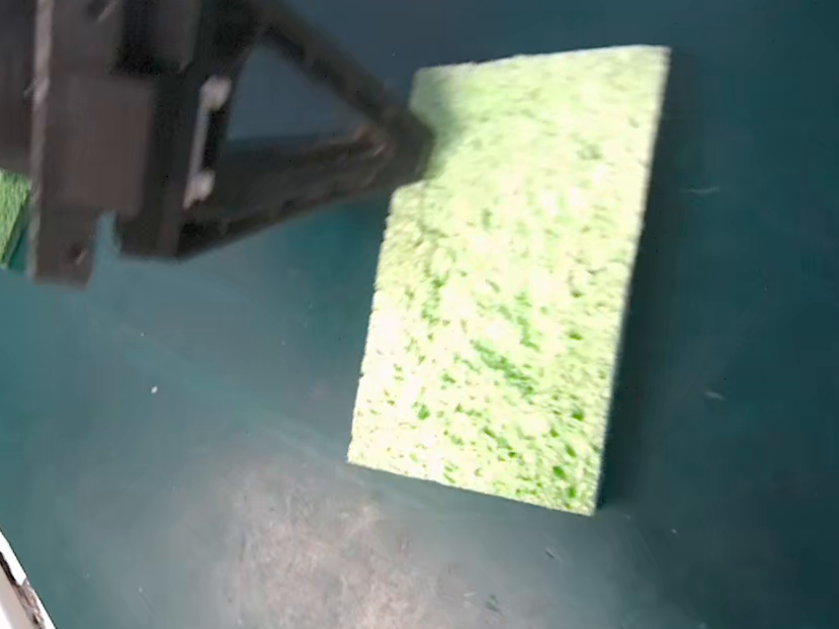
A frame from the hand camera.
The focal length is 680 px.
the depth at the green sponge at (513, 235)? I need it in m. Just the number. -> 0.188
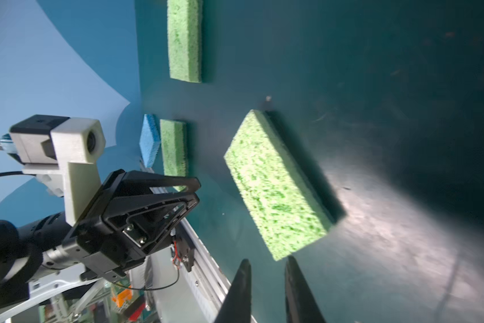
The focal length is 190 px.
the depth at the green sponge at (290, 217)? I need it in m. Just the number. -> 0.158
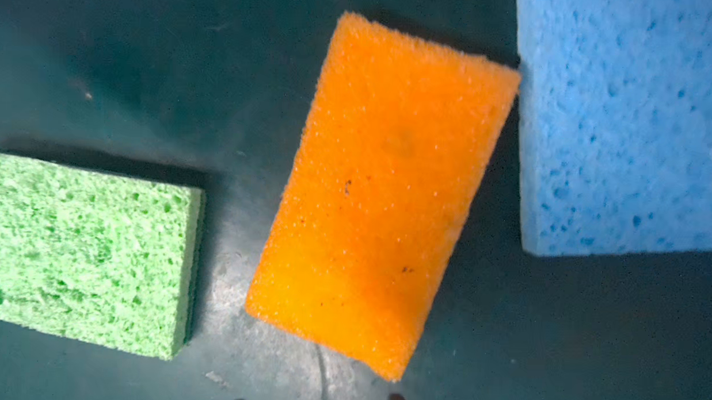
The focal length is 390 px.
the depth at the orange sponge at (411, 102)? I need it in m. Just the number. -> 0.142
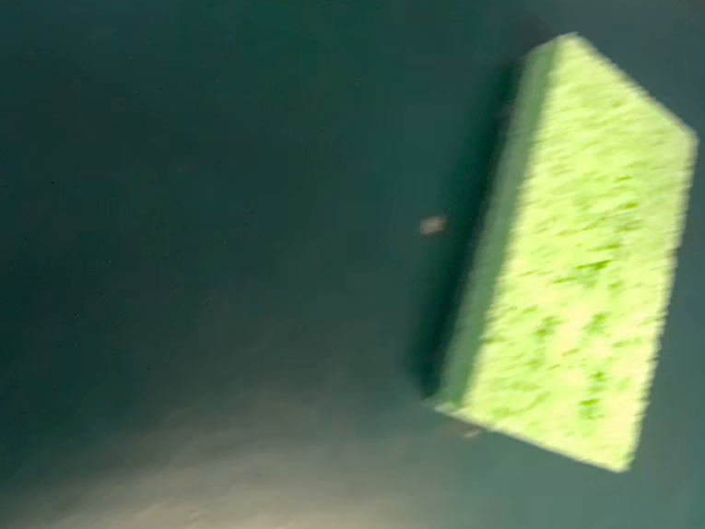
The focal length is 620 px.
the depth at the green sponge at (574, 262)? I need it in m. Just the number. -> 0.189
